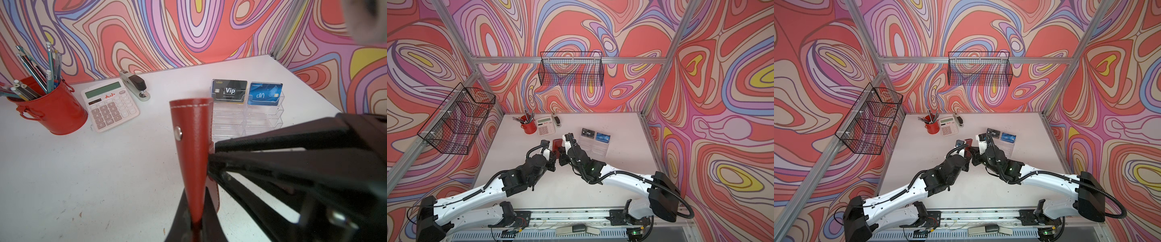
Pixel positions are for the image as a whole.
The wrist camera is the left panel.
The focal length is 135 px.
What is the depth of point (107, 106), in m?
0.399
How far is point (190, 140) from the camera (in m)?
0.064
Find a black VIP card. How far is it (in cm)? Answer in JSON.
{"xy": [229, 91], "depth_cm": 35.6}
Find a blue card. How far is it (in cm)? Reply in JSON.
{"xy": [265, 94], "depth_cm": 36.6}
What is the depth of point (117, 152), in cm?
33.9
